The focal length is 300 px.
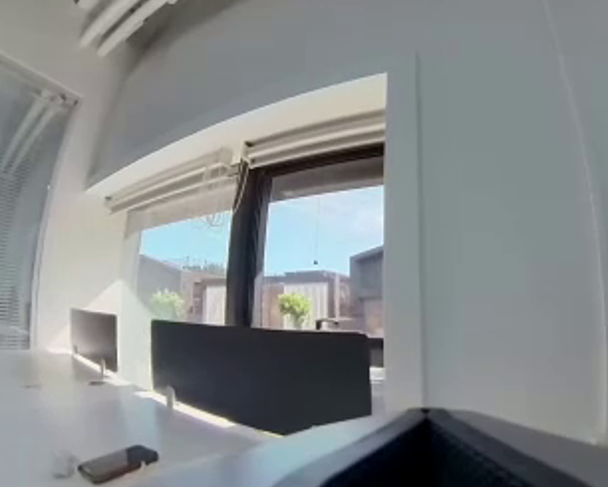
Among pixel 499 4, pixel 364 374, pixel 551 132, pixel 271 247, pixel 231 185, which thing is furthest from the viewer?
pixel 231 185

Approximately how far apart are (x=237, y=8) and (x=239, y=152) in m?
0.919

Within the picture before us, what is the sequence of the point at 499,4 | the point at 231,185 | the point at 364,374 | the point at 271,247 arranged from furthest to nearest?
1. the point at 231,185
2. the point at 271,247
3. the point at 499,4
4. the point at 364,374

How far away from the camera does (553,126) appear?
56.4 centimetres

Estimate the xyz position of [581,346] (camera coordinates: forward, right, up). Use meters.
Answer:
(0.440, 0.586, -0.235)

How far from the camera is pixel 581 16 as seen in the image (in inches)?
21.73

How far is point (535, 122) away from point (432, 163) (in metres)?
0.308

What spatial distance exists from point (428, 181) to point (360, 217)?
41.4 cm

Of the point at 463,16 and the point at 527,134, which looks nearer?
the point at 527,134

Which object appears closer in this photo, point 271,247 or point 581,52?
point 581,52

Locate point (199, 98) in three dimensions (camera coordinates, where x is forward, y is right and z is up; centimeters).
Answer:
(146.9, -53.4, 68.4)

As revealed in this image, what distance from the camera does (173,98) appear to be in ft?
5.363

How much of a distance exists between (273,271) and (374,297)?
0.481 meters

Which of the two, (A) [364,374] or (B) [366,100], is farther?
(B) [366,100]

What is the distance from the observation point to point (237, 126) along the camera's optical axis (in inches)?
50.14

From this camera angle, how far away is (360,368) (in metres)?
0.527

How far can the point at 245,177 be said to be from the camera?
1.438m

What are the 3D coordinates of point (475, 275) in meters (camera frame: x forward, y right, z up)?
(0.616, 0.393, -0.074)

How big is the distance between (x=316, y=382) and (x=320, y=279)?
61.7 cm

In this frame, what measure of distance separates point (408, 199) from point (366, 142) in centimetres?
45.8

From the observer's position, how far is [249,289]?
1.373 meters

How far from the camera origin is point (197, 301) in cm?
152.2

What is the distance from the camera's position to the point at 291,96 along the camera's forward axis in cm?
106.9
